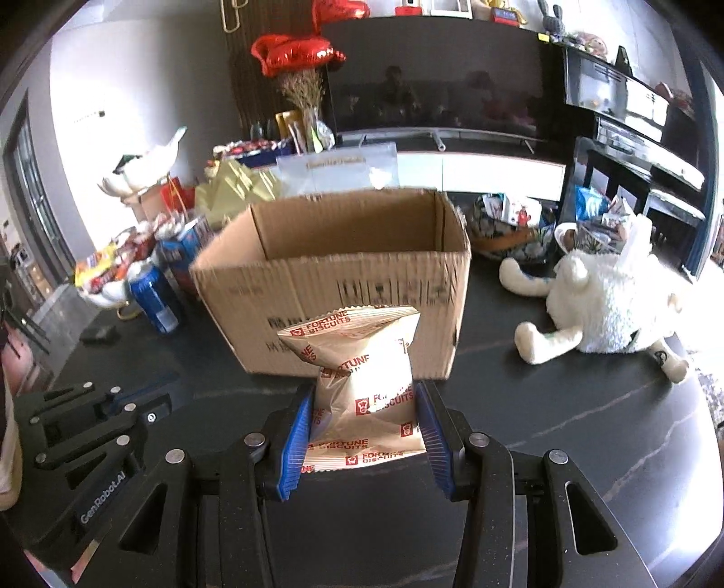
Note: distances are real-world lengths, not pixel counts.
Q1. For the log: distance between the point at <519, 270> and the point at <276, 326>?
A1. 327 mm

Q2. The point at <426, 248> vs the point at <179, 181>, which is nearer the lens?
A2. the point at <426, 248>

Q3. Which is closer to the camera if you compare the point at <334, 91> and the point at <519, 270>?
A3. the point at <519, 270>

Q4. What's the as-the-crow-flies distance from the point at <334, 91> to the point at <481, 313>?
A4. 1481 mm

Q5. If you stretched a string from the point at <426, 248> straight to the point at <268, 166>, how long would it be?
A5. 1284 mm

